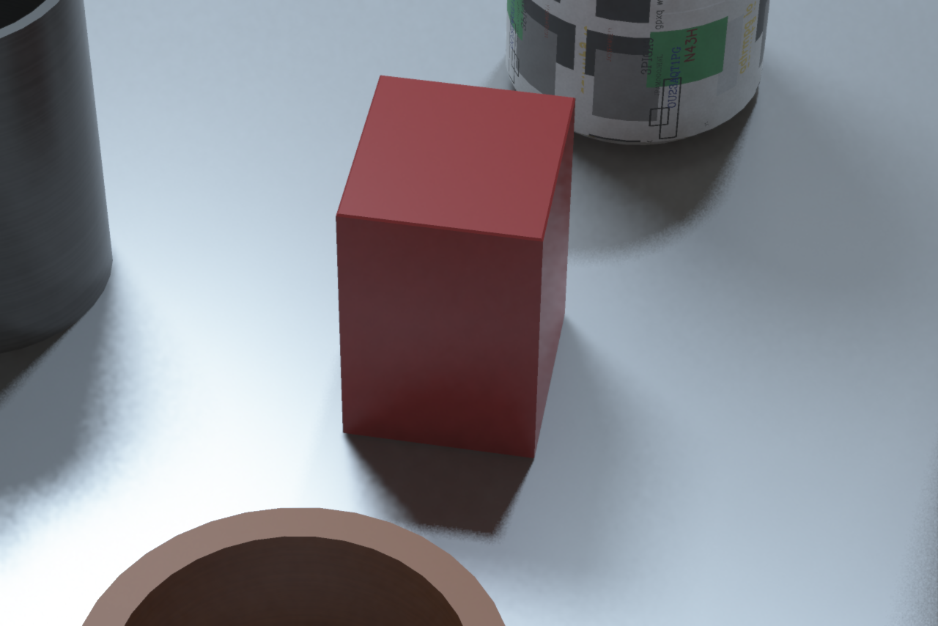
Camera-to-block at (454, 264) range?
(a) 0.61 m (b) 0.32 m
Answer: a
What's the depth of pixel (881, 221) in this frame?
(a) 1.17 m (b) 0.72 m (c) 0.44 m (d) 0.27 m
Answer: b
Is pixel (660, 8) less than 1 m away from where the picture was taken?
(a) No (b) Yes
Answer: b
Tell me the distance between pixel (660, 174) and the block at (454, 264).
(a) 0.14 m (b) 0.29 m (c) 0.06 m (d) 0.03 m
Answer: a
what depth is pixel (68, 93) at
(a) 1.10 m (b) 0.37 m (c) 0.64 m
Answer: c
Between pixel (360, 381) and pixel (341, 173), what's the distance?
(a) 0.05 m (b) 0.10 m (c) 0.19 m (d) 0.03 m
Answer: b
